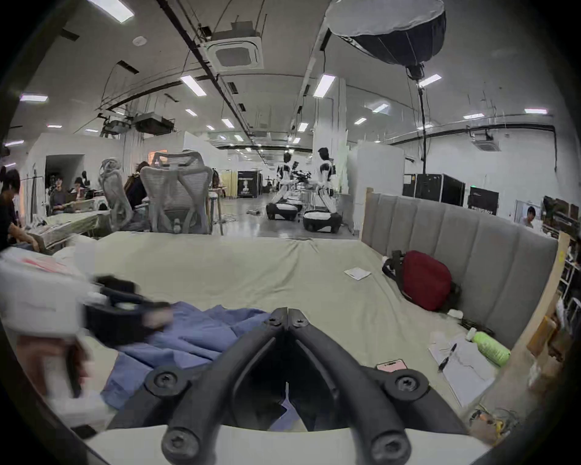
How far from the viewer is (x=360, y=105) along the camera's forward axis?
202.59 inches

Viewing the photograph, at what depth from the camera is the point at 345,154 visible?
138.51 inches

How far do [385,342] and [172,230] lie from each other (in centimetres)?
134.1

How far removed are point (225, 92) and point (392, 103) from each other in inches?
249.39

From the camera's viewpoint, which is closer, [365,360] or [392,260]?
[365,360]

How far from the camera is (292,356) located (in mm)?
82

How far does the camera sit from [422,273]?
1.587 ft

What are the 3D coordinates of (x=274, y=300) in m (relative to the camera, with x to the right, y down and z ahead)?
(-0.049, 0.213, 0.513)

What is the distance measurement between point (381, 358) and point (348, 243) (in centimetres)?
85.1

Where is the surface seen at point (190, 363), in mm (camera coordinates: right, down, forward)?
(-202, 263, 246)

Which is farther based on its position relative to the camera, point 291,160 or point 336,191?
point 291,160

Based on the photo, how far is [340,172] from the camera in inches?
133.25

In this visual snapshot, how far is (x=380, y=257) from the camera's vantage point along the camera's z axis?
0.871 metres

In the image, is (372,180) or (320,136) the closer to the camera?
(372,180)

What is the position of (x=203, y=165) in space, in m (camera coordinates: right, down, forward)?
(-0.571, -0.442, 0.994)

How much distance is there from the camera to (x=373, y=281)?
0.633 meters

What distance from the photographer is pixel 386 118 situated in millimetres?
5482

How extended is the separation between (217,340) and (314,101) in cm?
725.0

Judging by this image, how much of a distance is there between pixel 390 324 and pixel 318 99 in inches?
264.34

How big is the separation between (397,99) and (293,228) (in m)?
6.622

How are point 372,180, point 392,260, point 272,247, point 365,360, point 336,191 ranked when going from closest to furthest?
point 365,360 < point 392,260 < point 272,247 < point 372,180 < point 336,191

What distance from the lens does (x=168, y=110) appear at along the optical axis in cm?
464.9

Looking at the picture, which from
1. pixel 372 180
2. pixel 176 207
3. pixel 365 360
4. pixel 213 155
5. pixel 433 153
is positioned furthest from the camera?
pixel 213 155
